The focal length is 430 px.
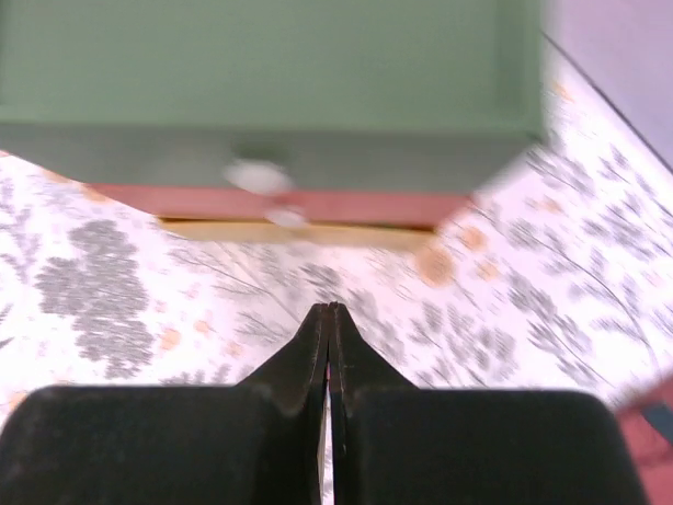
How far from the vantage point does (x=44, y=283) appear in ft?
1.14

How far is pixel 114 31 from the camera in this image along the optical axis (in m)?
0.13

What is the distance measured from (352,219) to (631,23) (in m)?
0.27

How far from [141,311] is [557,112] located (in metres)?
0.38

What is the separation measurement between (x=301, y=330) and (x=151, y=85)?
8.7 cm

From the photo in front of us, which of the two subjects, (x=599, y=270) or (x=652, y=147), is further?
(x=652, y=147)

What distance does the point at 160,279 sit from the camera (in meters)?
0.34

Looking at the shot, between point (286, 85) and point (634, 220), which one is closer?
point (286, 85)

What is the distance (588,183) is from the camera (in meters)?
0.35

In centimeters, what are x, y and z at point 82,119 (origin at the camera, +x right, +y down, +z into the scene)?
(-7.7, -4.0, 13.0)

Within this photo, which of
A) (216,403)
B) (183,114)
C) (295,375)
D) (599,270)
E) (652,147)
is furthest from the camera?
(652,147)

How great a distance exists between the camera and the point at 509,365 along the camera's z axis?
1.083ft

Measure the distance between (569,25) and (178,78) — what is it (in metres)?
0.36

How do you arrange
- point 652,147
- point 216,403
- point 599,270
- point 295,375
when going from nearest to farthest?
1. point 216,403
2. point 295,375
3. point 599,270
4. point 652,147

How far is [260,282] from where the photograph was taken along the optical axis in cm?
34.3

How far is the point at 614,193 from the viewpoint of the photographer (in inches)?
13.59

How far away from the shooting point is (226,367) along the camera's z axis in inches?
13.19

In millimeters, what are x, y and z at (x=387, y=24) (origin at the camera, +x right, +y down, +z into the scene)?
(15, -69, 131)

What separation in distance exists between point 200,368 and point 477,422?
0.34 metres

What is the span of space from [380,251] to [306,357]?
0.26m

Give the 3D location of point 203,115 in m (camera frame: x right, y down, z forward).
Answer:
(-0.040, -0.041, 0.129)

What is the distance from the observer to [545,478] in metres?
0.03
